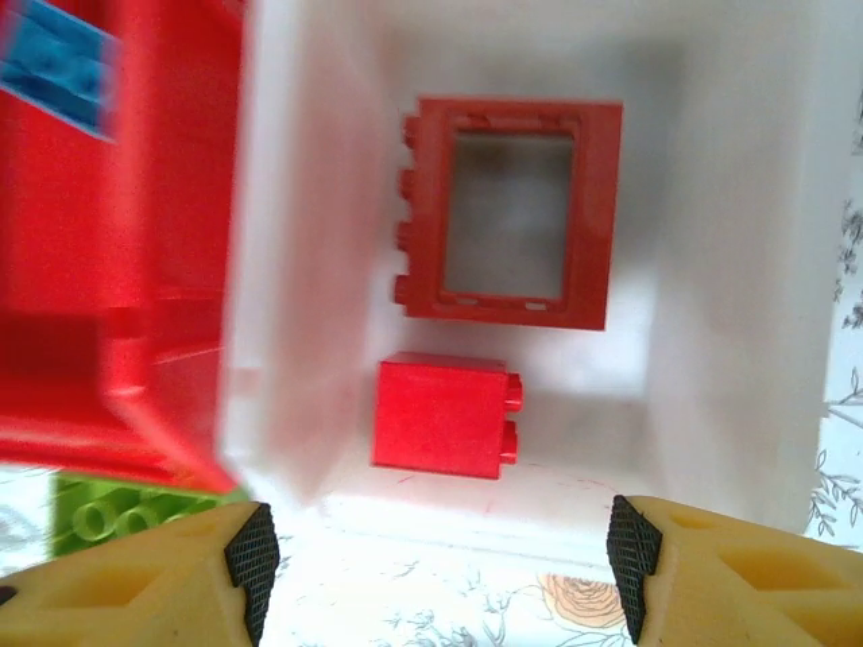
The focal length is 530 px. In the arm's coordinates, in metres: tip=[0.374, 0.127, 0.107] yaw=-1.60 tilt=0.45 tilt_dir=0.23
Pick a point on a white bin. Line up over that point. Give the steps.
White bin: at (728, 270)
Going straight down, the gripper lands at: (464, 445)
Error right in the image ≈ 0.068 m
Error up in the image ≈ 0.047 m
Image right, in the arm's axes = (cos(yaw), sin(yaw)) = (cos(-1.60), sin(-1.60)) = (-0.029, -1.000)
Image up, in the arm's axes = (-sin(yaw), cos(yaw)) = (1.000, -0.029)
Move = error right × image right + error up × image up = 0.068 × (-0.029, -1.000) + 0.047 × (1.000, -0.029) = (0.045, -0.069) m
Goal = tip + move = (0.374, 0.127) + (0.045, -0.069) = (0.419, 0.058) m
Length of the move = √(0.045² + (-0.069)²) = 0.082 m
Already lined up (within 0.02 m)? 0.082 ≥ 0.02, so no
